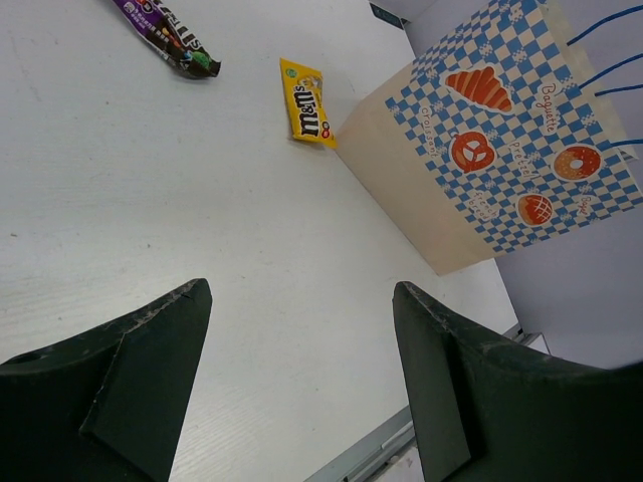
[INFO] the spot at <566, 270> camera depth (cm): 76.0
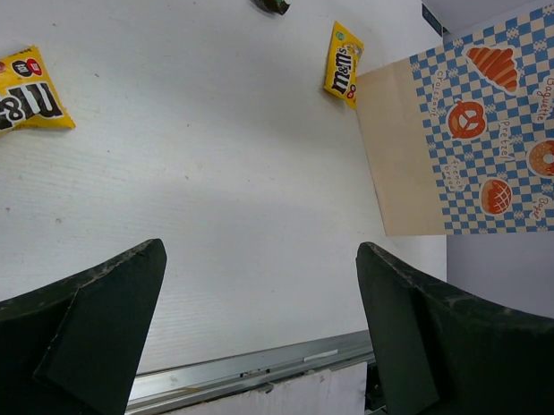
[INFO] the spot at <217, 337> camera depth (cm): 37.6
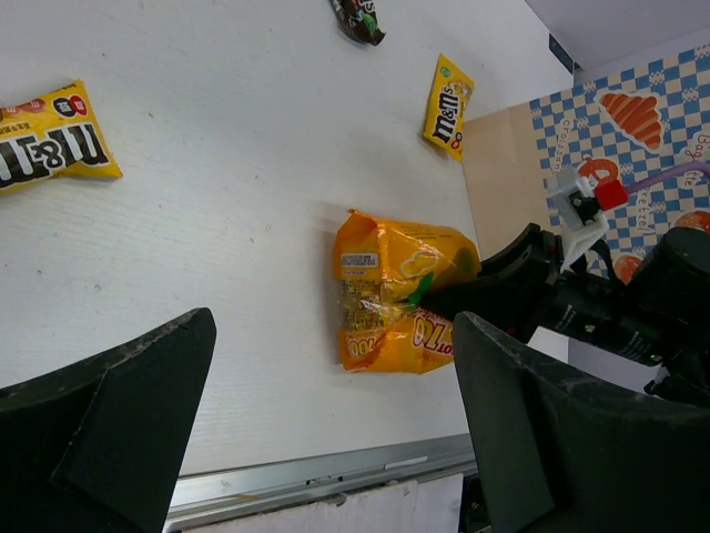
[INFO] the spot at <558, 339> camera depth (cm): 76.4
